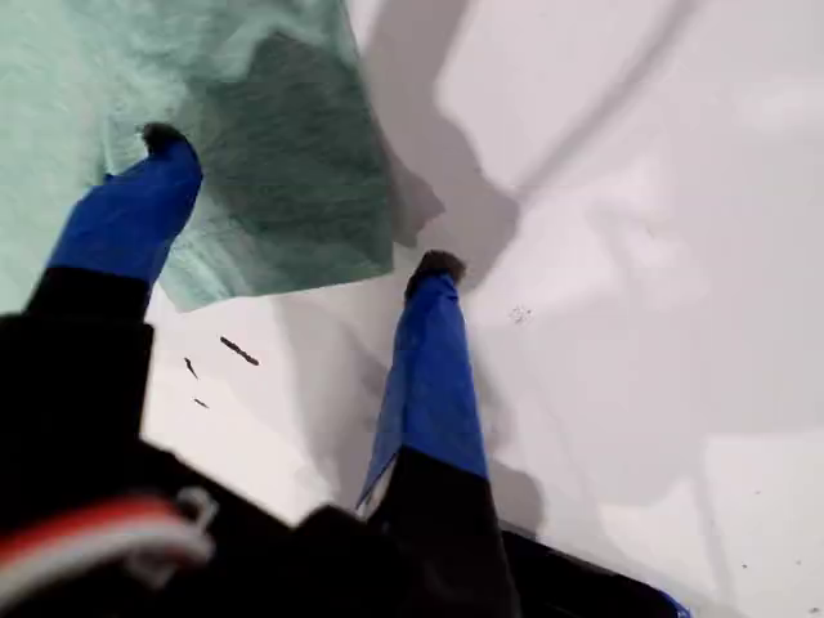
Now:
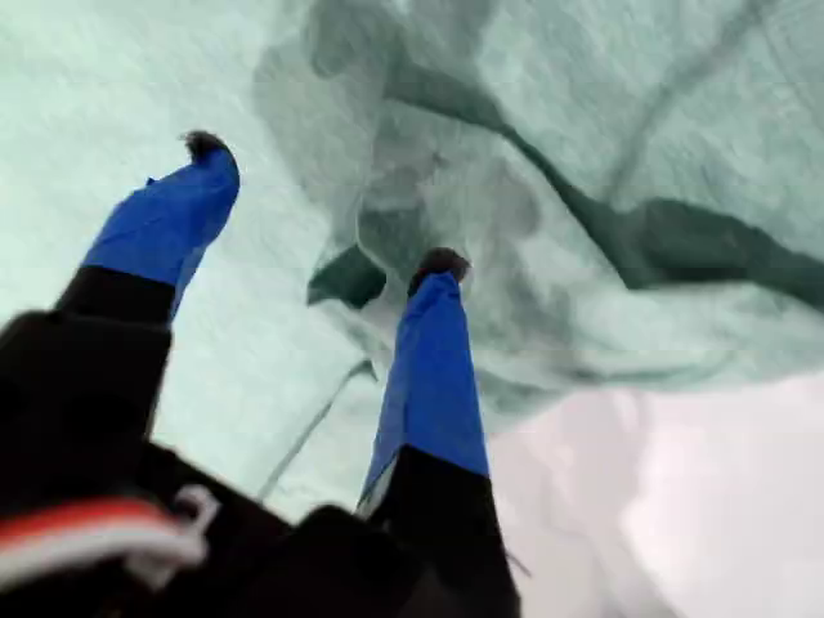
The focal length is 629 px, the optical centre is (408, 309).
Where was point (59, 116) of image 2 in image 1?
out of view
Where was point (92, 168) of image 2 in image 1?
out of view
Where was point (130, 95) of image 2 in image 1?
out of view
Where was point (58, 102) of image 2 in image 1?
out of view
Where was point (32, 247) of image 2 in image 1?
out of view
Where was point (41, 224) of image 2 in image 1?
out of view
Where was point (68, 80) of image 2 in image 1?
out of view
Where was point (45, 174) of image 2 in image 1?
out of view
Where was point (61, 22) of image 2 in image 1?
out of view
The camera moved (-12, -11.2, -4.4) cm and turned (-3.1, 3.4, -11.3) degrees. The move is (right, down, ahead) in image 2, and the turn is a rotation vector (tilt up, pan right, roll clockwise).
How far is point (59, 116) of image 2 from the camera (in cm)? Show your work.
In image 1: out of view, so can't triangulate
Estimated depth ≈ 21.8 cm
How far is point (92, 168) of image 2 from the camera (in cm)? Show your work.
In image 1: out of view, so can't triangulate
Estimated depth ≈ 22.7 cm
